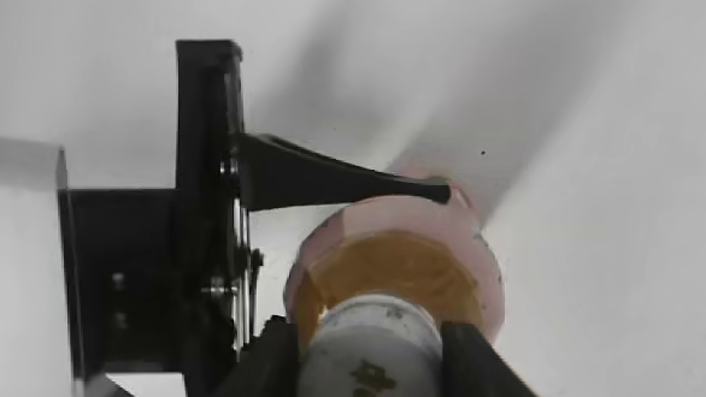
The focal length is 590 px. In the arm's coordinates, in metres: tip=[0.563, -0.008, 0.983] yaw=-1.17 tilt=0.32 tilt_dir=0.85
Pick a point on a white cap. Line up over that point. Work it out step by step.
White cap: at (368, 378)
Where the gripper would land: (372, 367)
Error right in the image ≈ 0.001 m
Error up in the image ≈ 0.005 m
Image right, in the arm's axes = (cos(yaw), sin(yaw)) = (cos(-1.17), sin(-1.17)) = (0.390, -0.921)
Image up, in the arm's axes = (-sin(yaw), cos(yaw)) = (0.921, 0.390)
Move = error right × image right + error up × image up = 0.001 × (0.390, -0.921) + 0.005 × (0.921, 0.390) = (0.005, 0.001) m
New position = tip + move = (0.563, -0.008) + (0.005, 0.001) = (0.568, -0.007) m
Length of the move = √(0.005² + 0.001²) = 0.005 m
Lined up before the move (within 0.02 m)? 0.005 < 0.02, so yes
